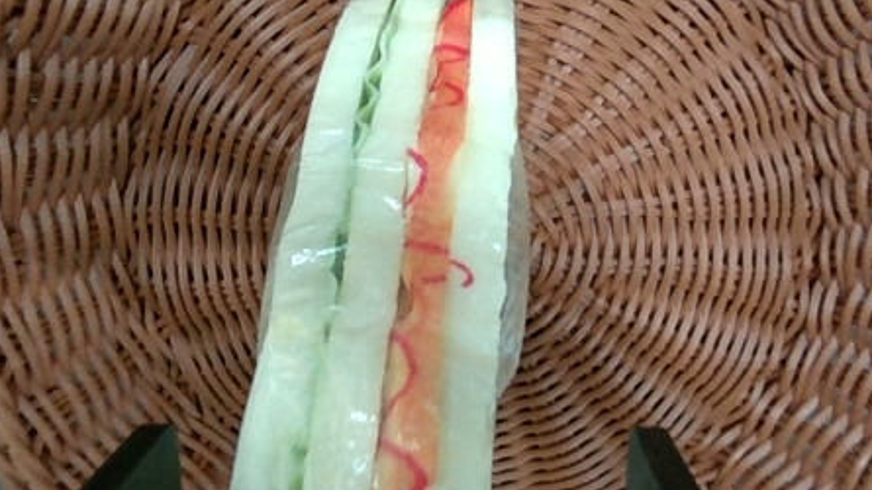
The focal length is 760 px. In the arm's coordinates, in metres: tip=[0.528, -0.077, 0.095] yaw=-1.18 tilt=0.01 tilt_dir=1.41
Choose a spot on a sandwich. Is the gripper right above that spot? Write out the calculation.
Sandwich: pixel (392, 326)
Going straight down, the gripper lands at: (409, 439)
Offset right in the image ≈ -0.002 m
Offset up in the image ≈ 0.028 m
Image right, in the arm's axes = (cos(yaw), sin(yaw)) = (cos(-1.18), sin(-1.18)) = (0.381, -0.925)
Image up, in the arm's axes = (-sin(yaw), cos(yaw)) = (0.925, 0.381)
Move = offset right × image right + offset up × image up = -0.002 × (0.381, -0.925) + 0.028 × (0.925, 0.381) = (0.025, 0.013) m
Goal = tip + move = (0.528, -0.077) + (0.025, 0.013) = (0.553, -0.064) m
Length of the move = √(0.025² + 0.013²) = 0.028 m
Lined up (within 0.02 m)? 0.028 ≥ 0.02, so no
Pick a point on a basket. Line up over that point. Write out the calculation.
Basket: pixel (775, 108)
Going straight down, the gripper lands at: (409, 439)
Offset right in the image ≈ 0.107 m
Offset up in the image ≈ 0.066 m
Image right, in the arm's axes = (cos(yaw), sin(yaw)) = (cos(-1.18), sin(-1.18)) = (0.381, -0.925)
Image up, in the arm's axes = (-sin(yaw), cos(yaw)) = (0.925, 0.381)
Move = offset right × image right + offset up × image up = 0.107 × (0.381, -0.925) + 0.066 × (0.925, 0.381) = (0.102, -0.074) m
Goal = tip + move = (0.528, -0.077) + (0.102, -0.074) = (0.630, -0.151) m
Length of the move = √(0.102² + (-0.074)²) = 0.126 m
Lined up before moving (within 0.02 m)? 0.126 ≥ 0.02, so no
